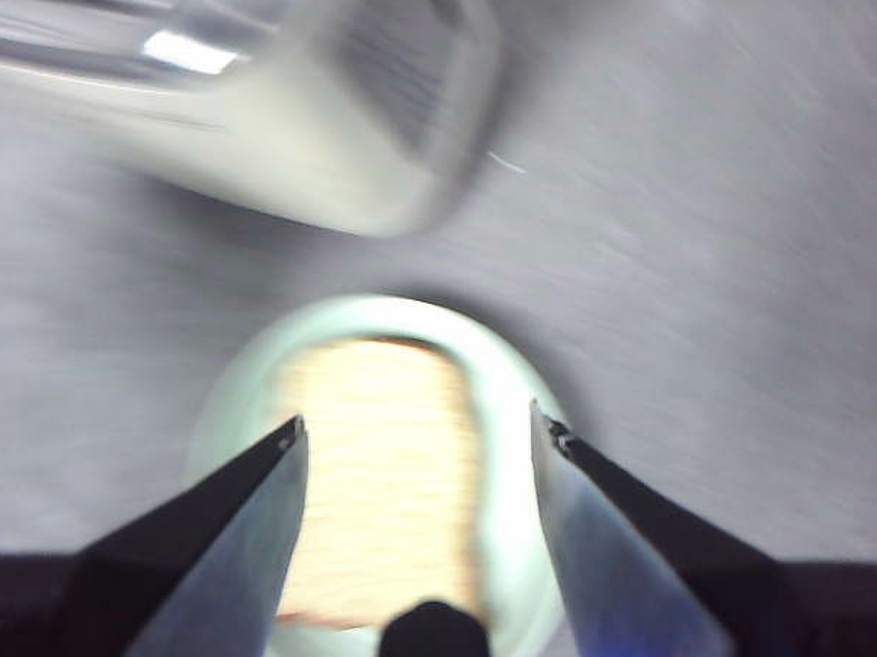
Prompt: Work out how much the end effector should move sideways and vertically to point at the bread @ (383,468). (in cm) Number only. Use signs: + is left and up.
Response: [+2.0, -13.1]

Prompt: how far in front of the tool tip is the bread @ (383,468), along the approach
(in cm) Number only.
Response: 17.3

